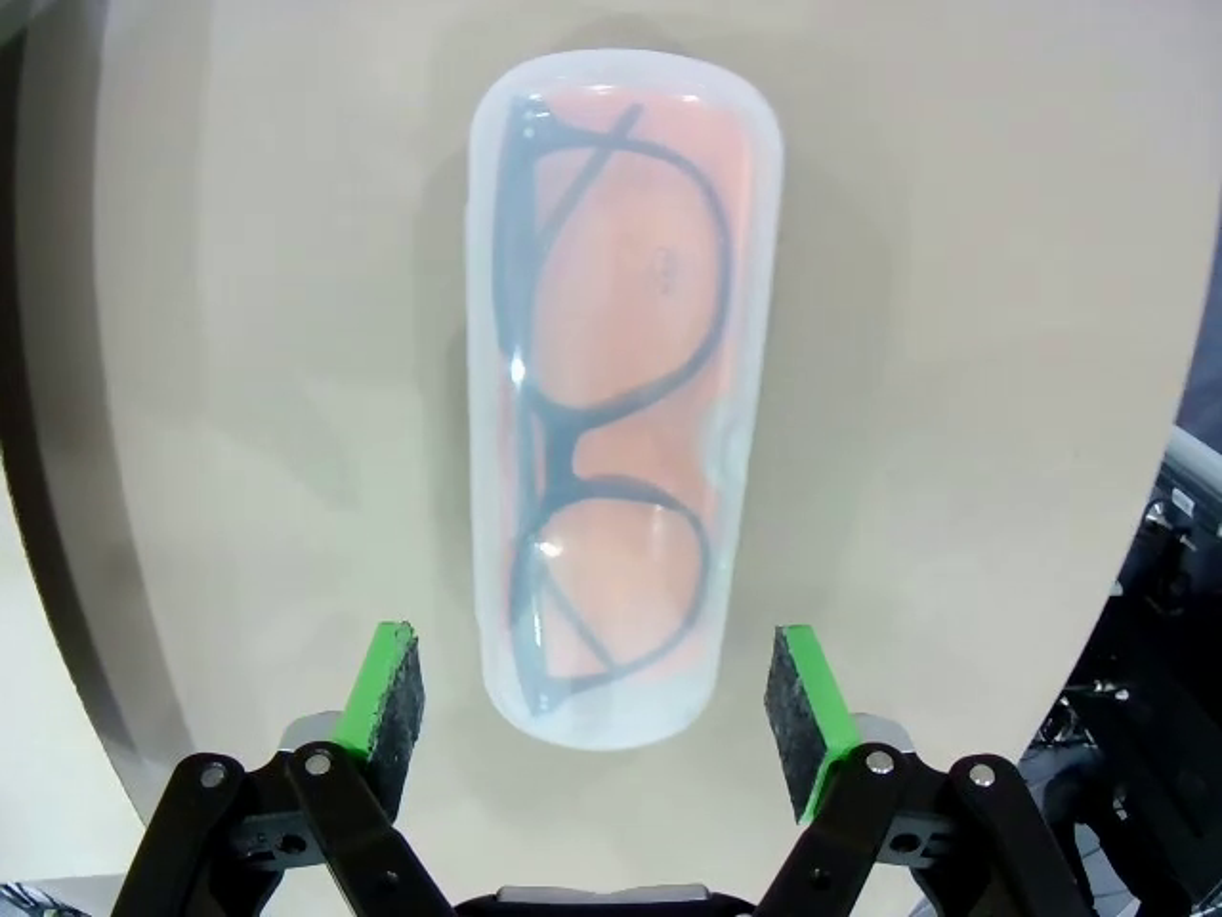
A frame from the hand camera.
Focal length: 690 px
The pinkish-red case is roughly 6.8 cm across.
